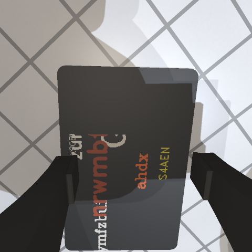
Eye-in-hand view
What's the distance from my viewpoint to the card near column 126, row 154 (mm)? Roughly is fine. 98
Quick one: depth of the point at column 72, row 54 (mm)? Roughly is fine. 85
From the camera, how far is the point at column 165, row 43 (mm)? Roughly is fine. 87
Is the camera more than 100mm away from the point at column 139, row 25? no
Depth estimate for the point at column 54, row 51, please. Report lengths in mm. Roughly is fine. 85
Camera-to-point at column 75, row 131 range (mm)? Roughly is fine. 93
